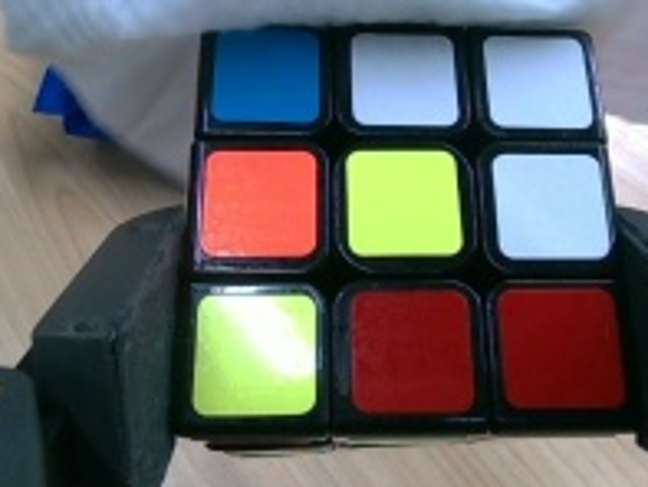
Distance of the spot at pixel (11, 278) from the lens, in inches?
8.7 in
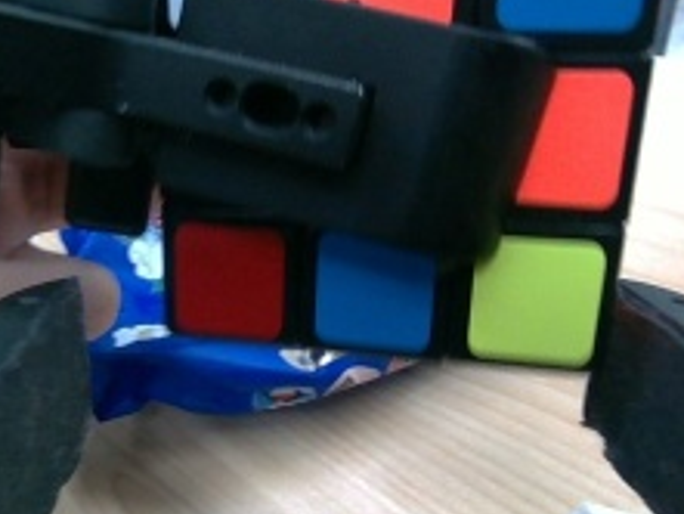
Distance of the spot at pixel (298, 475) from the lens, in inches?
8.6 in
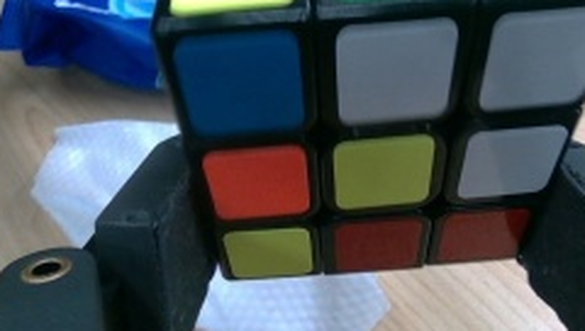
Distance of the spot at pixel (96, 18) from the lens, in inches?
8.6 in
